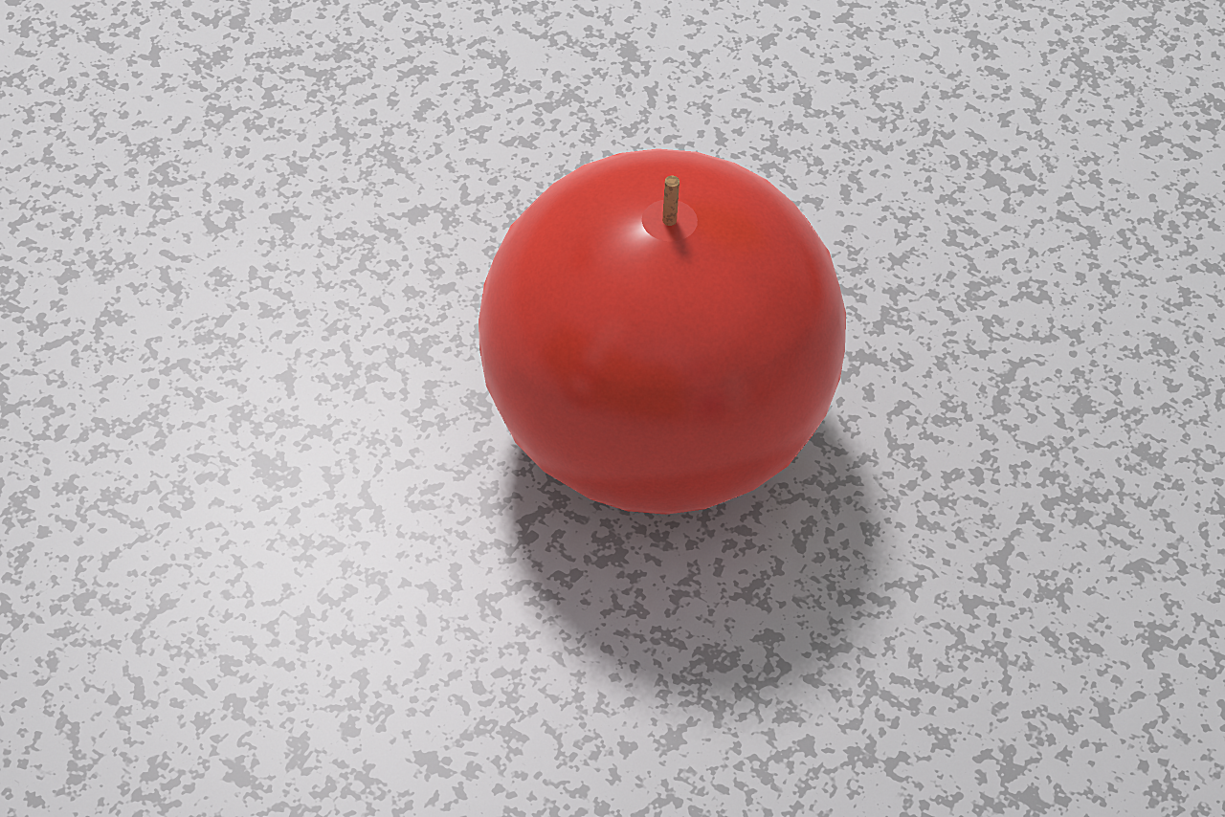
**The spot at x=834, y=76 or the spot at x=269, y=502: which one is nearer the camera?
(A) the spot at x=834, y=76
(B) the spot at x=269, y=502**
B

**The spot at x=796, y=191 or the spot at x=768, y=257: which one is nearer the camera?
(A) the spot at x=796, y=191
(B) the spot at x=768, y=257**
B

**The spot at x=1075, y=193 or the spot at x=724, y=263: which one is nearer the camera?
(A) the spot at x=1075, y=193
(B) the spot at x=724, y=263**
B

